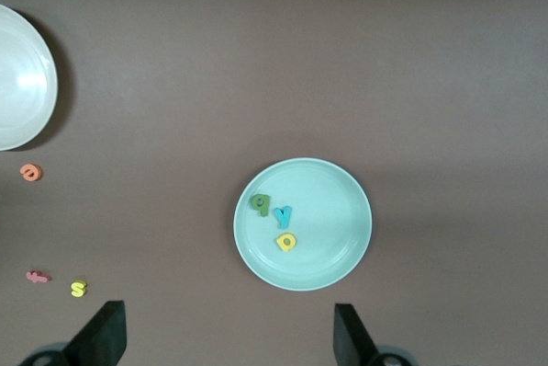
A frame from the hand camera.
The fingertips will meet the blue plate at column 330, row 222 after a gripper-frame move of 0.125 m right, 0.043 m down and 0.363 m forward.
